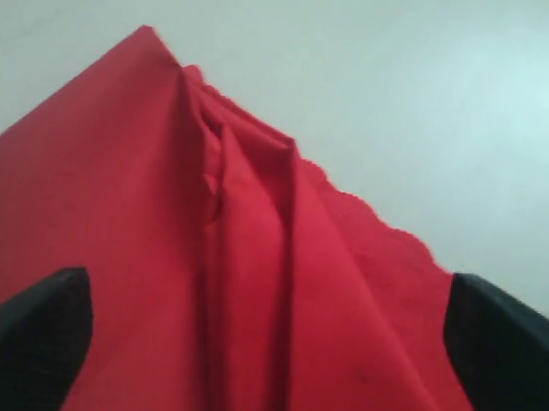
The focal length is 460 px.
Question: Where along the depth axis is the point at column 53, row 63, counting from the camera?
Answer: I'd say 30.8 cm.

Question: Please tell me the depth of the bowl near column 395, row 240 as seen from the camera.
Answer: I can't spot any bowl.

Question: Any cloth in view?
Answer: yes

